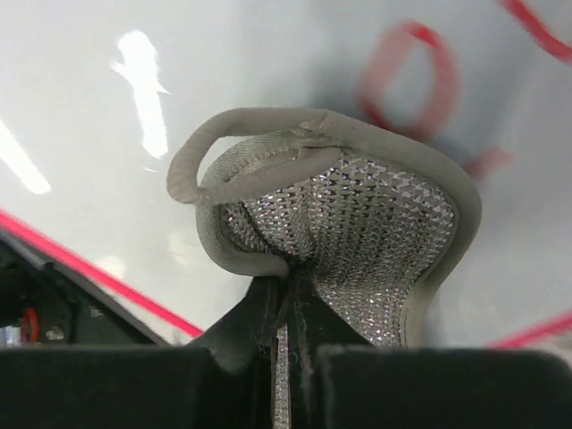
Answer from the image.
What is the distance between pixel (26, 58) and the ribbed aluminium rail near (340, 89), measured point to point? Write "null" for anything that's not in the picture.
null
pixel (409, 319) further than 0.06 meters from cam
yes
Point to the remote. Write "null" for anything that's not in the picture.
null
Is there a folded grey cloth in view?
yes
